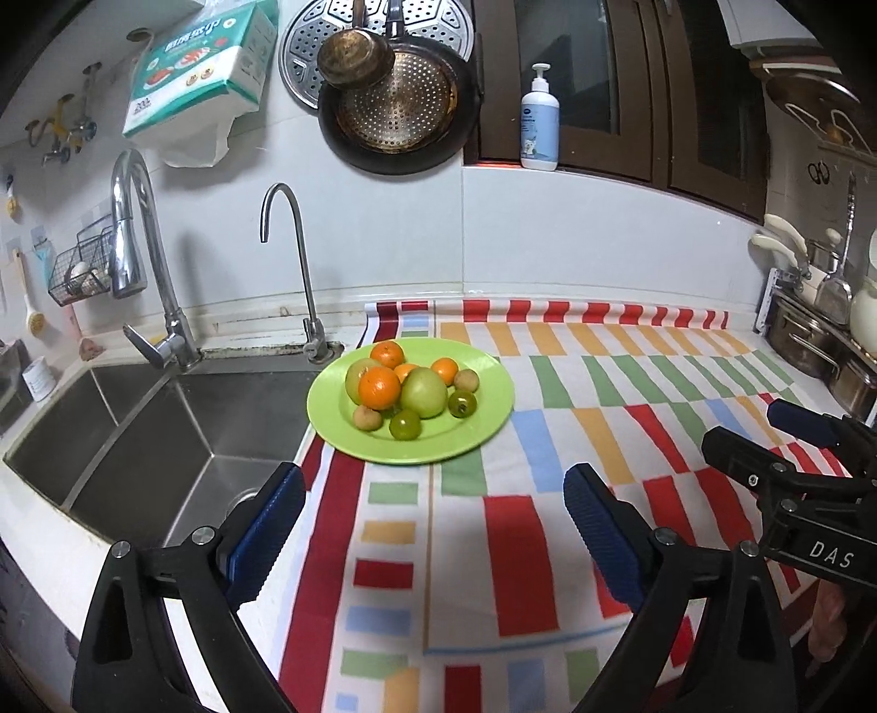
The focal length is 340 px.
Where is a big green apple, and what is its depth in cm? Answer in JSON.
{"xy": [423, 392], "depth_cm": 31.7}
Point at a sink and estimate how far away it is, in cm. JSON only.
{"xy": [164, 434], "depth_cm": 43.7}
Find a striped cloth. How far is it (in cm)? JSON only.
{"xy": [603, 450], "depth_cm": 29.1}
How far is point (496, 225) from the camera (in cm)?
47.7
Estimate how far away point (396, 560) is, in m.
0.212
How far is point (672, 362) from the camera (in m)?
0.422
